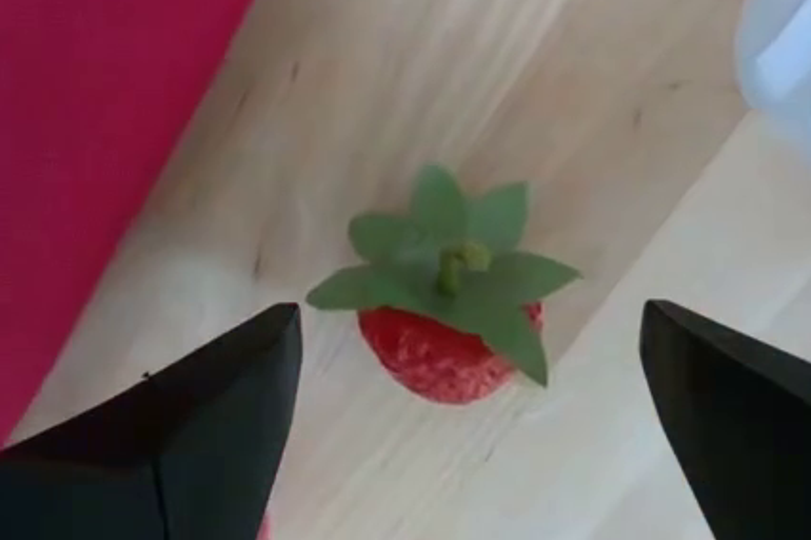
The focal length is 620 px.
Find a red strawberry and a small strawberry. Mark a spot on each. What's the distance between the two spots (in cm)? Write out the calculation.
Red strawberry: at (438, 360), depth: about 10.0 cm
Small strawberry: at (442, 293), depth: about 10.1 cm
Gap across the image: about 1.1 cm
Depth gap = 10.1 - 10.0 = 0.1 cm
Straight-line distance = sqrt(gap across the image^2 + depth gap^2) = sqrt(1.1^2 + 0.1^2) = 1.1 cm
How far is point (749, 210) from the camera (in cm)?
13.5
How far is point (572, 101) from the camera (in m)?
0.116
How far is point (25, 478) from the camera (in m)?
0.042
